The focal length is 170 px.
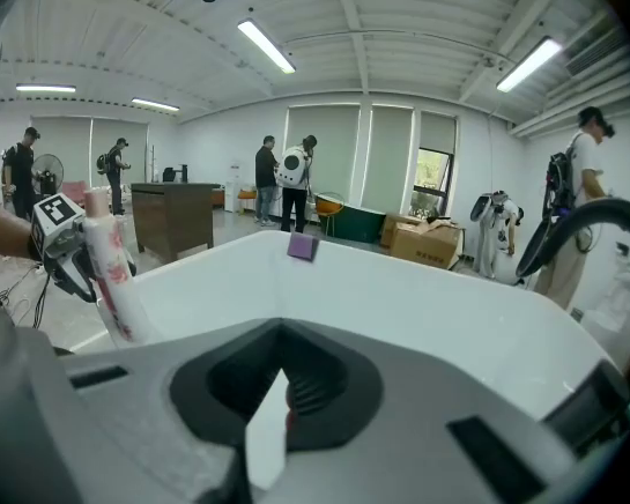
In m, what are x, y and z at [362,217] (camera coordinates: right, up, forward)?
(0.743, 0.520, 2.672)

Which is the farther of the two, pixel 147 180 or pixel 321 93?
pixel 147 180

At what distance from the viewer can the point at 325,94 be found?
104.92 inches

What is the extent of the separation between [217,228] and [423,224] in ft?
10.136

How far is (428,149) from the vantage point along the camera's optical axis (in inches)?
105.59

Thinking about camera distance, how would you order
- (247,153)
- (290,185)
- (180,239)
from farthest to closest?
1. (247,153)
2. (290,185)
3. (180,239)

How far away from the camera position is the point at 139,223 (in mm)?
1134

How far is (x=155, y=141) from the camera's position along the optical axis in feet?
10.592

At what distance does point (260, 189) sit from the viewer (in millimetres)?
2791

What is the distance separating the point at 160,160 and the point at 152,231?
4.868m

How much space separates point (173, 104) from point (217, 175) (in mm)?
2217

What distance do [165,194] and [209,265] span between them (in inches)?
36.31

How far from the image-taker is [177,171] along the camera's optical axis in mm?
3857

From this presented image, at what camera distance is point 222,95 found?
2.705 meters

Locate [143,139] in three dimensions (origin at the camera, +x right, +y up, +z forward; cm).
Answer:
(-482.4, 318.3, 294.2)

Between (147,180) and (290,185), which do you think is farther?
(147,180)

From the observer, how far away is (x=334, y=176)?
3.224 m
